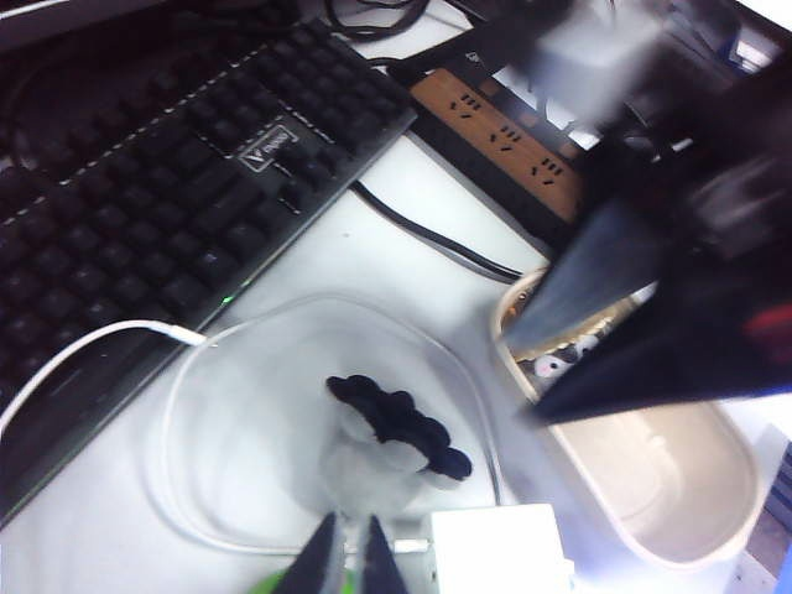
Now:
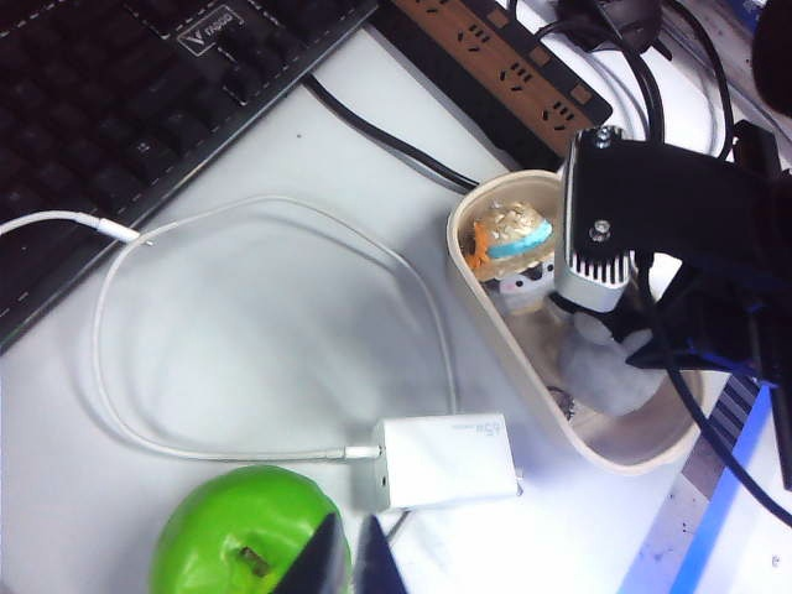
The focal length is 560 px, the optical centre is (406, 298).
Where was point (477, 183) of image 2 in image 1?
[515, 272]
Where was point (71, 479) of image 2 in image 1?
[137, 574]
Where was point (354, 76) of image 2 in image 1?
[396, 178]
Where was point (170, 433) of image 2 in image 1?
[228, 528]
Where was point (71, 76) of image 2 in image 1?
[148, 198]
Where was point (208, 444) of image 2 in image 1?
[263, 539]
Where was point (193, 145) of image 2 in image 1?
[253, 253]
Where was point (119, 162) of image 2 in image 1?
[188, 273]
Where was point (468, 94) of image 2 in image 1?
[503, 189]
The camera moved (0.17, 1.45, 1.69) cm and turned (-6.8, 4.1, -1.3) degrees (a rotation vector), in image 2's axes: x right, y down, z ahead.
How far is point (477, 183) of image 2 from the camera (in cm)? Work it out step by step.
In image 1: (515, 272)
Lens distortion: small
Corrected for the turn = (515, 272) rotated by (6.8, -4.1, 1.3) degrees = (476, 207)
Parallax in y = 207 - 183 = 24 px
Pixels from centre = 207 - 298 = -91 px
Depth = (focal length * move down - pixels from centre * move ahead) / parallax = (560 * 1.45 - (-91) * 1.69) / 24 = (812 - (-153.79)) / 24 = 965.79 / 24 = 40.2 cm
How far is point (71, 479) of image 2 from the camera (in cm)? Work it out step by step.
In image 1: (137, 574)
Lens distortion: small
Corrected for the turn = (137, 574) rotated by (6.8, -4.1, 1.3) degrees = (95, 498)
Parallax in x = 95 - 71 = 24 px
Pixels from centre = 95 - 406 = -311 px
Depth = (focal length * move right - pixels from centre * move ahead) / parallax = (560 * 0.17 - (-311) * 1.69) / 24 = (95.2 - (-525.59)) / 24 = 620.79 / 24 = 25.9 cm
